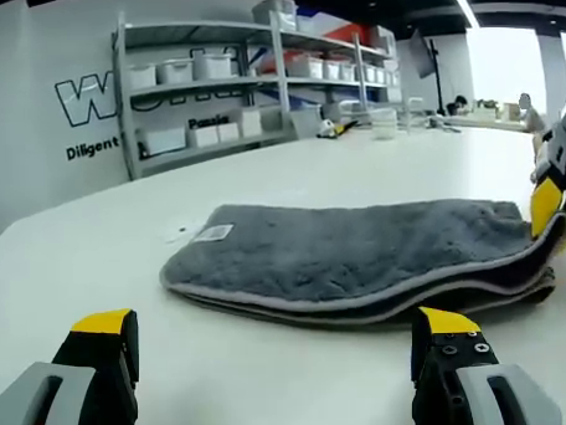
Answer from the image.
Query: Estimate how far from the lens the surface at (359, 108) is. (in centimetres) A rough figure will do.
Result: 334
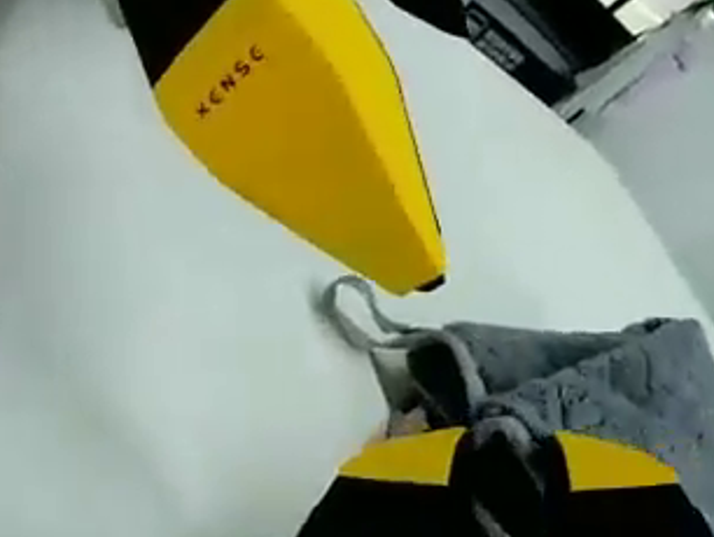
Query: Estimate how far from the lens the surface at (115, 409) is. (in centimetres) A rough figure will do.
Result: 10
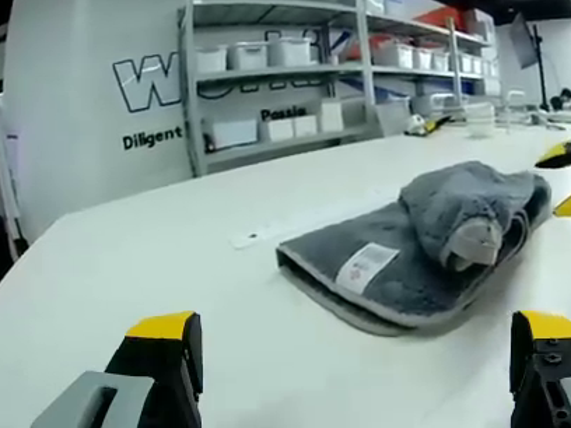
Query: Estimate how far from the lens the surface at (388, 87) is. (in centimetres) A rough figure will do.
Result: 314
